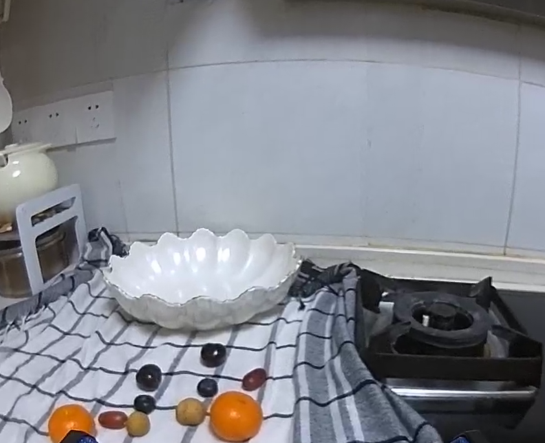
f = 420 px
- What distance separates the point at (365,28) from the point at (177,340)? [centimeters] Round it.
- 55 cm
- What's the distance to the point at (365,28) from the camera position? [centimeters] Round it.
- 63 cm
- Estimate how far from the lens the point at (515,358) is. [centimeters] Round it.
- 37 cm
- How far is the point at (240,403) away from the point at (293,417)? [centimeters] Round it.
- 6 cm
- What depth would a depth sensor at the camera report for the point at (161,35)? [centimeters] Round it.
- 68 cm
